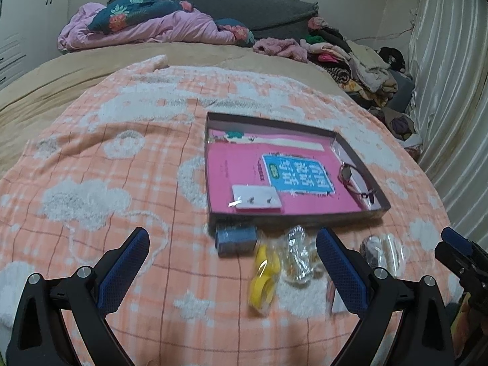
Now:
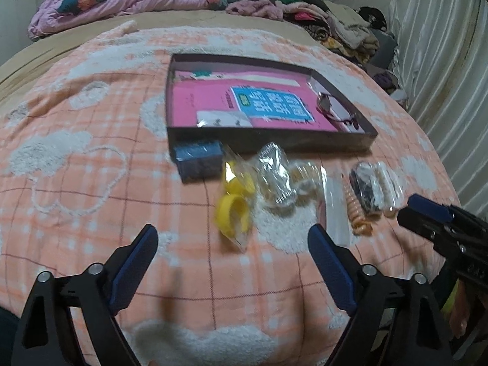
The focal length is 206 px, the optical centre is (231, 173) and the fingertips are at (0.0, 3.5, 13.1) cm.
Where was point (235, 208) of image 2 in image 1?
[265, 287]
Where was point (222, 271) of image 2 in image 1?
[248, 331]
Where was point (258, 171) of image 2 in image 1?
[283, 250]
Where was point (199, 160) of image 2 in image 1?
[237, 243]
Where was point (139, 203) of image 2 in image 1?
[181, 273]
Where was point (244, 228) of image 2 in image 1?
[269, 300]
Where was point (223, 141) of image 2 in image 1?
[258, 226]
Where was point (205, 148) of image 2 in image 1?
[243, 233]
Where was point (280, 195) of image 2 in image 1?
[300, 272]
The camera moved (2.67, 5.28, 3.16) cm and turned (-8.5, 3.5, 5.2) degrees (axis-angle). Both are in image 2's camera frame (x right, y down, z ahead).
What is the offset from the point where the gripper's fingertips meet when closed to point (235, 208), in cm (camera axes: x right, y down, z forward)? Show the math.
In image 1: (265, 287)
Lens distortion: too large to triangulate
Estimated depth ≈ 16.0 cm
Right of the camera = (x − centre x) × depth ÷ focal length = (235 − 231) × 16.0 ÷ 206 = 0.3 cm
Down from the camera = (y − centre y) × depth ÷ focal length = (208 − 173) × 16.0 ÷ 206 = 2.7 cm
Offset = (right, down, depth) − fingertips = (0.3, 2.7, 16.0) − (0.0, 3.5, 13.1) = (0.3, -0.8, 2.9) cm
Between the fingers? no
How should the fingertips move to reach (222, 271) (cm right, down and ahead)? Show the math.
In image 1: (248, 331)
Lens distortion: too large to triangulate
Estimated depth ≈ 15.2 cm
Right of the camera ≈ -0.7 cm
Down from the camera ≈ 7.8 cm
Offset = (right, down, depth) − fingertips = (-0.7, 7.8, 15.2) − (0.0, 3.5, 13.1) = (-0.7, 4.3, 2.1) cm
Between the fingers? no
